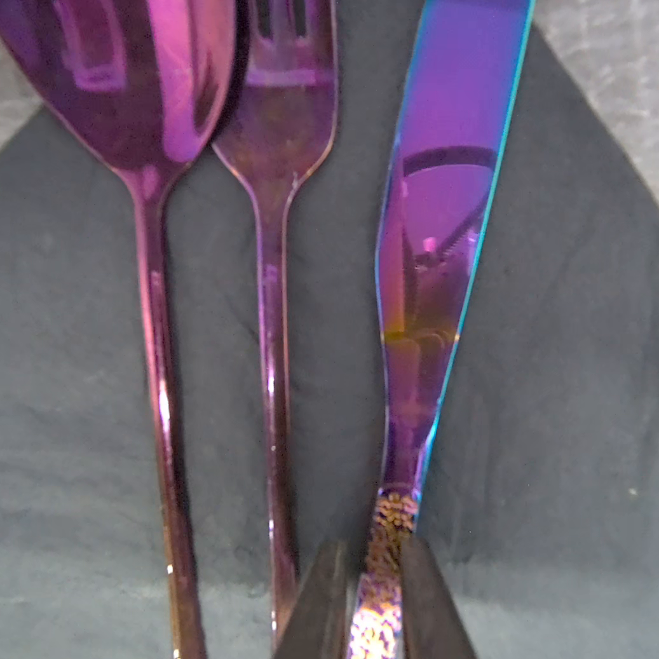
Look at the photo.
### Should a centred tool travel towards or away from the left side of the frame to grab the knife at [464, 72]?
Away from

### Suppose the image were accidentally flipped top-to-bottom. On which side of centre would the black paper napkin at [658, 552] then be, right or left?
Right

### In a per-half count of items, which half's total, right or left, does the knife at [464, 72] add to?
Right

